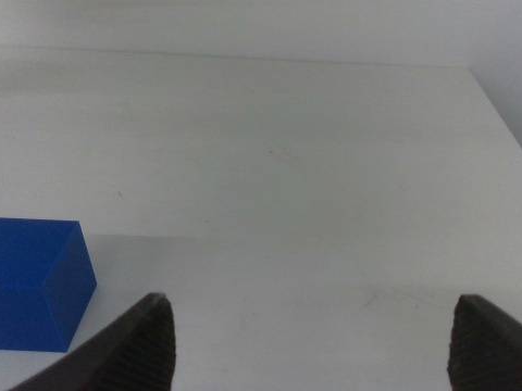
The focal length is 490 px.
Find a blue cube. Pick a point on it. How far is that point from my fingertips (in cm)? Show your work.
Where the fingertips would meet: pixel (316, 325), depth ≈ 11.9 cm
Blue cube: pixel (21, 285), depth ≈ 23.8 cm
Forward = object depth - fingertip depth = 23.8 - 11.9 = 11.9 cm
Right of the fingertips ≈ -13.6 cm
Down from the fingertips ≈ 1.2 cm
Total distance = sqrt(forward^2 + right^2 + down^2) = sqrt(11.9^2 + (-13.6)^2 + 1.2^2) = 18.1 cm
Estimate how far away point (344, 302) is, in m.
0.303
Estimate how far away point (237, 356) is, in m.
0.269
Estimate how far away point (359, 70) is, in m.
0.608
